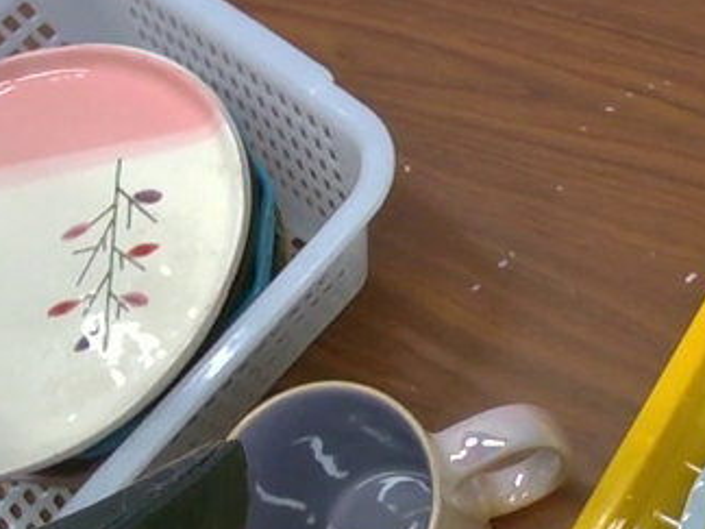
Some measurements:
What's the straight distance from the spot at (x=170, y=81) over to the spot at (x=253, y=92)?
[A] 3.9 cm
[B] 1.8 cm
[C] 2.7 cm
[A] 3.9 cm

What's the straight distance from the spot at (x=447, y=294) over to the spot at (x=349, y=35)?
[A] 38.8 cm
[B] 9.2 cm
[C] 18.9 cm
[C] 18.9 cm

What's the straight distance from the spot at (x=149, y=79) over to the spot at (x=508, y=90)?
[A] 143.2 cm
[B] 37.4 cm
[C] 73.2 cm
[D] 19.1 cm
[D] 19.1 cm

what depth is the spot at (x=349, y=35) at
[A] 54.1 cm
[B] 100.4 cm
[A] 54.1 cm

